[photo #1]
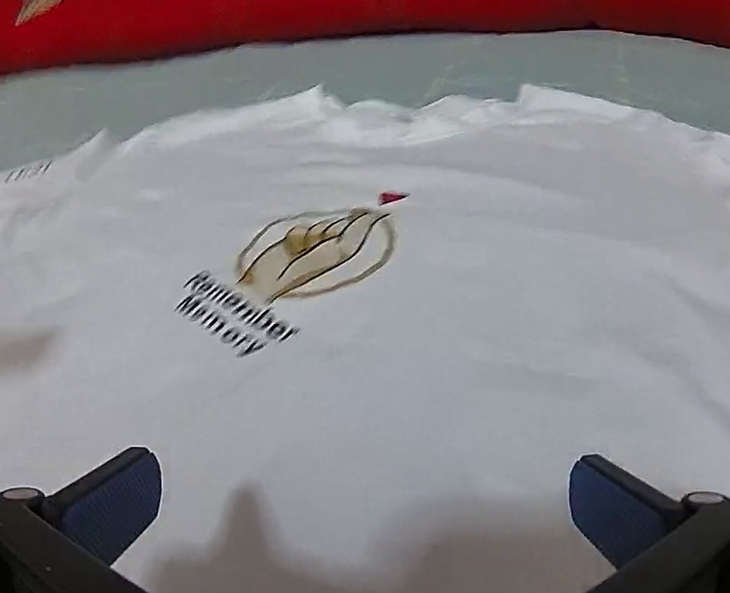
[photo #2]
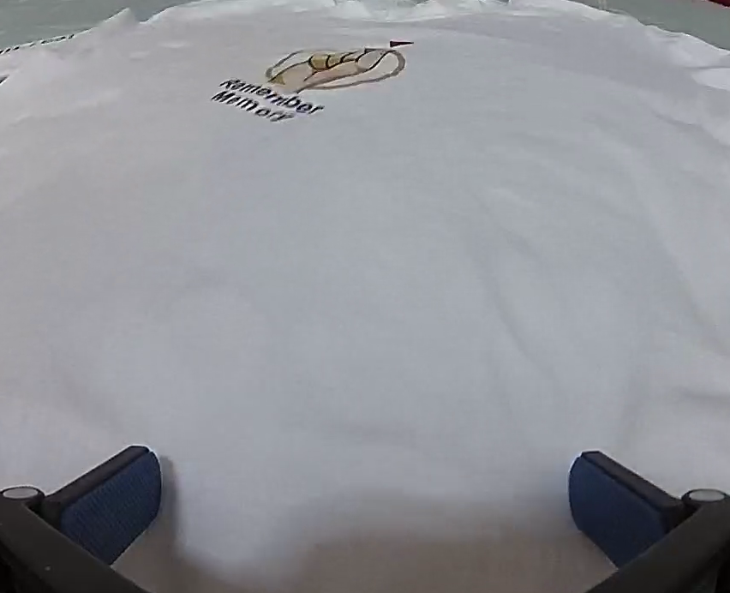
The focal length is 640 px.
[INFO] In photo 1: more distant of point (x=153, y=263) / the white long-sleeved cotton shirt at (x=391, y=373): point (x=153, y=263)
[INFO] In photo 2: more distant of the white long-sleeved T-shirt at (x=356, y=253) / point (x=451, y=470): the white long-sleeved T-shirt at (x=356, y=253)
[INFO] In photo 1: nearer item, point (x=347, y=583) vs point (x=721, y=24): point (x=347, y=583)
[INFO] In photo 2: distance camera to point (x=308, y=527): 13.5 centimeters
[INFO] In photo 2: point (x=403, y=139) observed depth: 27.4 centimeters
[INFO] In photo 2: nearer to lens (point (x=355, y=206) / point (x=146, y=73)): point (x=355, y=206)
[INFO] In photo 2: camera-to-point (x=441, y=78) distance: 32.9 centimeters
